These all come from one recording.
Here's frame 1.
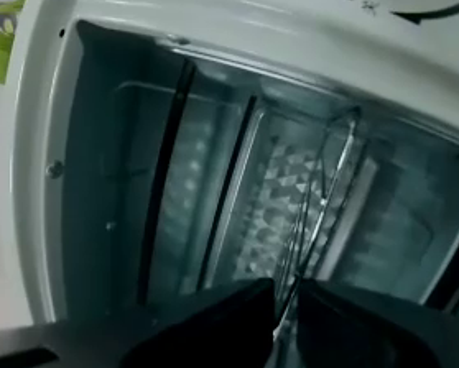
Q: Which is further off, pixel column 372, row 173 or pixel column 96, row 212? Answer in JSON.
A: {"answer": "pixel column 372, row 173"}
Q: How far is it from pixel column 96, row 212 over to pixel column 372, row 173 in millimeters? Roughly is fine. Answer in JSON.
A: {"answer_mm": 256}
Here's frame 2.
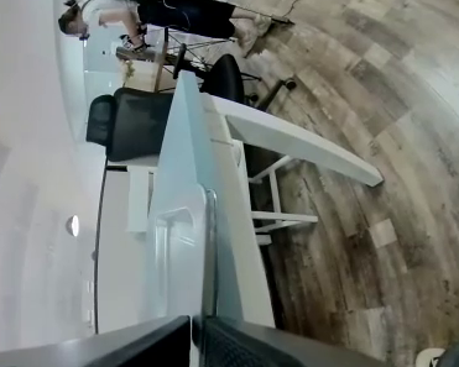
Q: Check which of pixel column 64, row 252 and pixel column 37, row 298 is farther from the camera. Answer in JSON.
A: {"answer": "pixel column 64, row 252"}
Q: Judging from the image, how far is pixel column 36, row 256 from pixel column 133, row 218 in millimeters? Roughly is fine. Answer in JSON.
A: {"answer_mm": 4304}
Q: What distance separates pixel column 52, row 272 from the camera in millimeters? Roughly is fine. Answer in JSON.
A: {"answer_mm": 2923}
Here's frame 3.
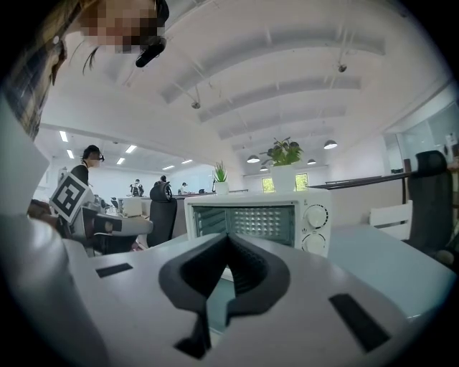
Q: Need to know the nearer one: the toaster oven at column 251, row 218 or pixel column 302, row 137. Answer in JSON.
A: {"answer": "toaster oven at column 251, row 218"}
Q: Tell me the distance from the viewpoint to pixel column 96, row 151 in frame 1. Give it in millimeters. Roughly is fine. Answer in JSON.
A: {"answer_mm": 110}
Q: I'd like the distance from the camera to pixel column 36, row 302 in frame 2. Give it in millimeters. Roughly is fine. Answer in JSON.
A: {"answer_mm": 2099}
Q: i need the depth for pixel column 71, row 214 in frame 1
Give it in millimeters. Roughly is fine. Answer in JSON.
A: {"answer_mm": 107}
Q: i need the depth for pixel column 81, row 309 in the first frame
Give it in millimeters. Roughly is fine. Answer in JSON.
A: {"answer_mm": 131}
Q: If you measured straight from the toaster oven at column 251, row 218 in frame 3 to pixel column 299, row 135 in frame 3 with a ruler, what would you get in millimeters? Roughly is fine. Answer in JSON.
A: {"answer_mm": 4812}
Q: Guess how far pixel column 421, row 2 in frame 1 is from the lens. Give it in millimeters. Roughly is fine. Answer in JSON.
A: {"answer_mm": 31}
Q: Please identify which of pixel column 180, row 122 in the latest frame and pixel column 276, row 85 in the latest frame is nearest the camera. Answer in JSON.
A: {"answer": "pixel column 276, row 85 in the latest frame"}
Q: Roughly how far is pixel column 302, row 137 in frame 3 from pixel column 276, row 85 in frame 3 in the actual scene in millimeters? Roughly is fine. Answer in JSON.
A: {"answer_mm": 2605}
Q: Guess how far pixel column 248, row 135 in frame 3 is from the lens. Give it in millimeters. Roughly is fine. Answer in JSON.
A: {"answer_mm": 4167}
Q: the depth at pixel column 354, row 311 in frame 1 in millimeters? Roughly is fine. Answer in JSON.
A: {"answer_mm": 68}
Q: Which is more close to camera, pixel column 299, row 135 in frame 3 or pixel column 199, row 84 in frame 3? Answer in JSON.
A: {"answer": "pixel column 199, row 84 in frame 3"}
